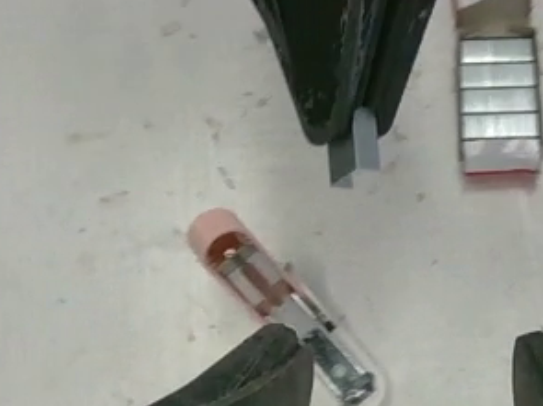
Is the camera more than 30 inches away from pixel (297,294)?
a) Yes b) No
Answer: b
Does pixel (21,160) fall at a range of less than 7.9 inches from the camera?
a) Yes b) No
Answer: b
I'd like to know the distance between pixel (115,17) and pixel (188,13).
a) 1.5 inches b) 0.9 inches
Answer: a
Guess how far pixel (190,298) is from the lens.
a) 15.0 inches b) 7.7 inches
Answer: a
